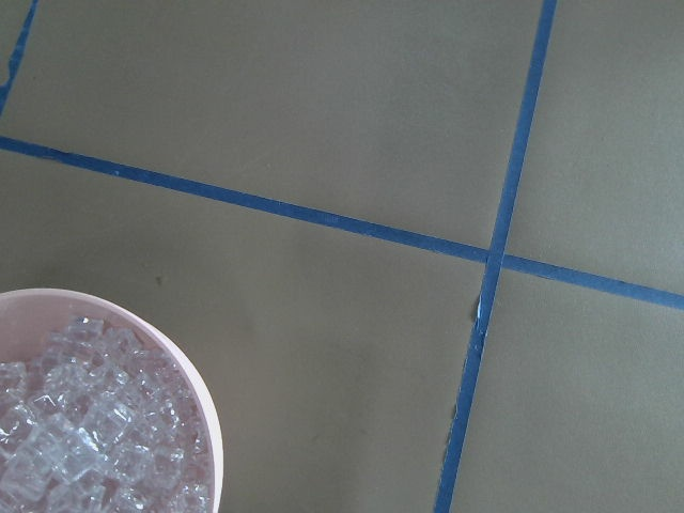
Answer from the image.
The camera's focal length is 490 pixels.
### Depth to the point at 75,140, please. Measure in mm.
383 millimetres

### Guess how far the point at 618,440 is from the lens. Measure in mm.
331 millimetres

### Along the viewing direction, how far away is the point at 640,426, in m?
0.332 metres

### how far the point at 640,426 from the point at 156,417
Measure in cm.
31.8 centimetres

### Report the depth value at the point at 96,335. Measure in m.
0.313 metres

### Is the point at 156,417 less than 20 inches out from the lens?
yep

